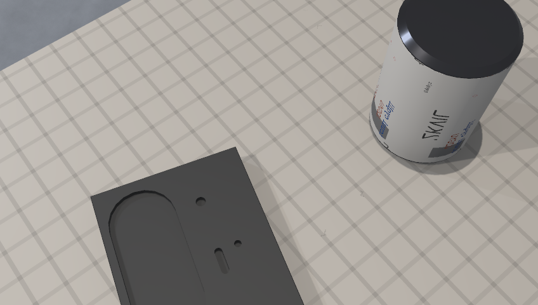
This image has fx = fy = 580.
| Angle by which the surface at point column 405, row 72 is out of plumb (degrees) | 0° |
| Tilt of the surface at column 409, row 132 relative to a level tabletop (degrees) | 90° |
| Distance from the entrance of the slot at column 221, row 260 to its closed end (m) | 0.005 m |
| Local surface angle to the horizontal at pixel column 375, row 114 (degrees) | 90° |
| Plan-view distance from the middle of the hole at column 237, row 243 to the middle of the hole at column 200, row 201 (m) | 0.038 m |
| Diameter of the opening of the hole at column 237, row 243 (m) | 0.005 m |
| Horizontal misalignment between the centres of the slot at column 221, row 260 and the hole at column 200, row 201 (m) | 0.043 m |
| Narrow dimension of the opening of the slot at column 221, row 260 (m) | 0.005 m |
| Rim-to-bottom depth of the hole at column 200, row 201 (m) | 0.004 m |
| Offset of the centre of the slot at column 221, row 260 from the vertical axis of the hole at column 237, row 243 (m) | 0.015 m |
